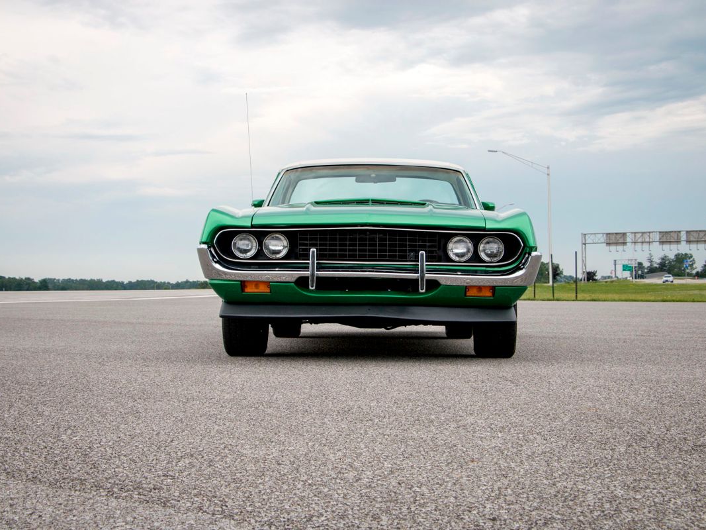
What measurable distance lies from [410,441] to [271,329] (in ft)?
20.8

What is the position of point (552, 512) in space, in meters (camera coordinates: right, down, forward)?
(0.56, 0.70, 2.21)

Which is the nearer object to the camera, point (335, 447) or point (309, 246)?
point (335, 447)

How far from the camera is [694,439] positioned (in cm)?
314

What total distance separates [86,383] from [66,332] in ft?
14.5

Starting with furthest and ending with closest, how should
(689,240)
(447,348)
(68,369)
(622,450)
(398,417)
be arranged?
(689,240) > (447,348) > (68,369) > (398,417) > (622,450)

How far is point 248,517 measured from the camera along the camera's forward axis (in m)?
2.18

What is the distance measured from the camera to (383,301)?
5526 mm

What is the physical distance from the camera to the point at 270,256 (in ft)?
18.4

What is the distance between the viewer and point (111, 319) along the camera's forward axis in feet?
37.2

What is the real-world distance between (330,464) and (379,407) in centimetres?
113

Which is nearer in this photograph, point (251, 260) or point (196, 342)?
point (251, 260)

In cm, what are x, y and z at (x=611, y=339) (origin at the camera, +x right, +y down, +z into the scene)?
(265, 76, 806)

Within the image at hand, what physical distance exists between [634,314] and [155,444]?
12.2 meters

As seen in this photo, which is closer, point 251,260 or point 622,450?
point 622,450

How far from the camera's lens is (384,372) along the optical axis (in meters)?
5.12

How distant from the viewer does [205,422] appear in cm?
348

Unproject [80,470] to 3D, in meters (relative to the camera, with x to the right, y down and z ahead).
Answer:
(-0.92, 0.69, 2.66)

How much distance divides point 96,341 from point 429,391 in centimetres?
433

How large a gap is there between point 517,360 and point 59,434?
11.9 feet

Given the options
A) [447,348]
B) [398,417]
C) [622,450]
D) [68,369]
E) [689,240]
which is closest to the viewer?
[622,450]

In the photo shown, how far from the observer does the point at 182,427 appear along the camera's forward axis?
3366 mm

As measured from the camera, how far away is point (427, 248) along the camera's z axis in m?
5.62
